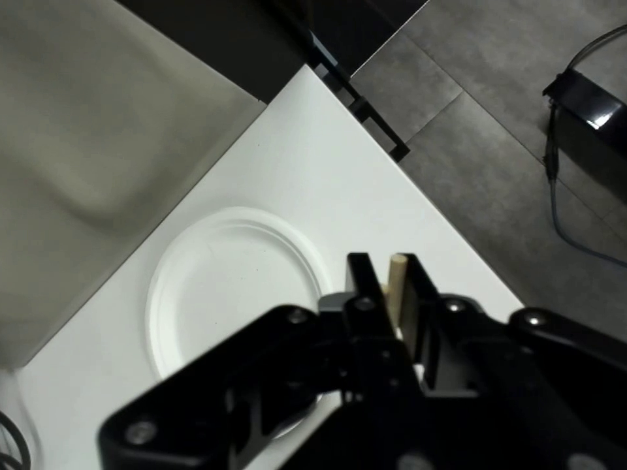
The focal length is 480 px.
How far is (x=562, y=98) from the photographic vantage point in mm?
1098

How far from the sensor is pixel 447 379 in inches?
4.57

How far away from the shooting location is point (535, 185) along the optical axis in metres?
1.19

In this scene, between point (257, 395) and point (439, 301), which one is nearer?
point (257, 395)

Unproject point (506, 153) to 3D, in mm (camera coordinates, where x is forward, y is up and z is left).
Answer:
(1221, 203, -480)

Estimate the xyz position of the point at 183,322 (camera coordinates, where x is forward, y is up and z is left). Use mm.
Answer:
(507, -94, 140)

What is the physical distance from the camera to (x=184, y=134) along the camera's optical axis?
0.45 metres

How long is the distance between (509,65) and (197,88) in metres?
1.07

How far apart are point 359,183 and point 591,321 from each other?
90.7 centimetres

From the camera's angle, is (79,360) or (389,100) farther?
(389,100)

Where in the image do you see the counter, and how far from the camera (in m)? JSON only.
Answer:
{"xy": [322, 149], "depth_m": 0.465}

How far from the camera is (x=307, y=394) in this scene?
123mm

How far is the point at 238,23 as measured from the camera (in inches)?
15.41

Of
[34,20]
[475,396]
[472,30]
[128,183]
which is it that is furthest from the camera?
[472,30]

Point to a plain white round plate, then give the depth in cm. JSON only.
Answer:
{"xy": [236, 300], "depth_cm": 48.5}

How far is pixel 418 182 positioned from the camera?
50.94 inches

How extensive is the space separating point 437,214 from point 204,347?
0.27 meters

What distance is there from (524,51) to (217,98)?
3.490ft

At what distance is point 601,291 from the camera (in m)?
1.10
